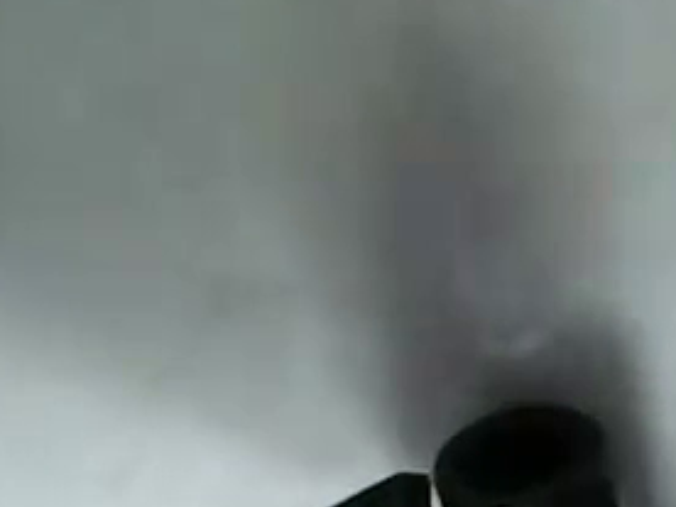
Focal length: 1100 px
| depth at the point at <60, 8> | 10.5 cm. |
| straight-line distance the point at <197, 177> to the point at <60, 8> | 1.8 cm. |
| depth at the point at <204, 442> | 12.6 cm. |
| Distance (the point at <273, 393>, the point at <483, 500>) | 2.6 cm. |
